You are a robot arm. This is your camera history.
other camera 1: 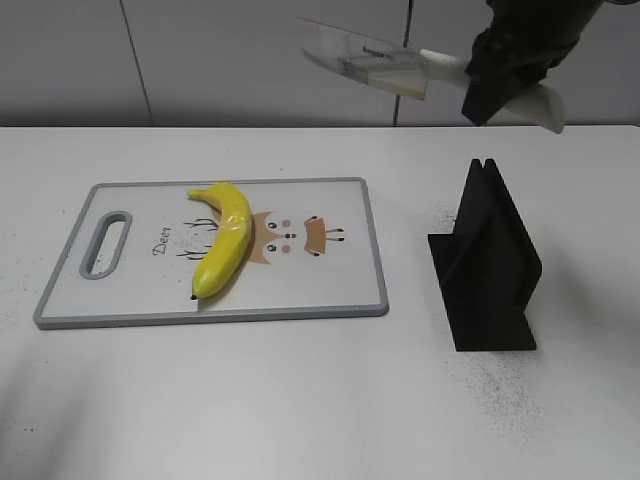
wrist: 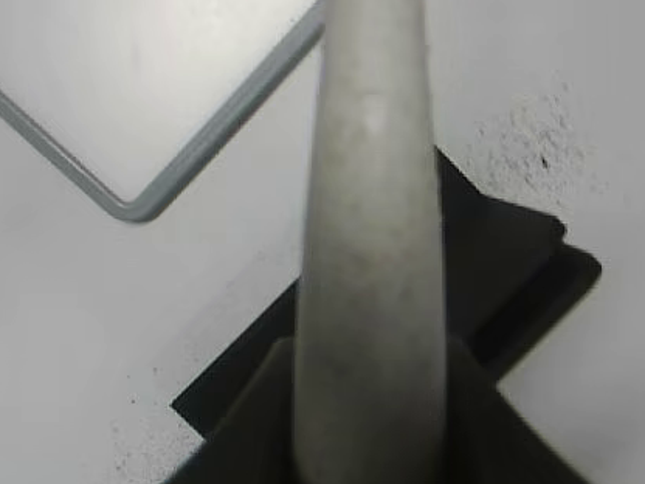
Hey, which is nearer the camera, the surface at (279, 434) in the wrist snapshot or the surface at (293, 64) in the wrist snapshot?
The surface at (279, 434) in the wrist snapshot
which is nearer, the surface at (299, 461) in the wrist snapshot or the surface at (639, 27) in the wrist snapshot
The surface at (299, 461) in the wrist snapshot
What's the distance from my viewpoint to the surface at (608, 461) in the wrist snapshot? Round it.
About 13 inches
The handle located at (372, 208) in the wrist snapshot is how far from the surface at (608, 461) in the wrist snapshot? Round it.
About 12 inches
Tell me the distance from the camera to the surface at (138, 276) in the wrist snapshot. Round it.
About 13 inches
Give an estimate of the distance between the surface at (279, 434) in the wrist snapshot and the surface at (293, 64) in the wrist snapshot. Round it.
About 10 inches
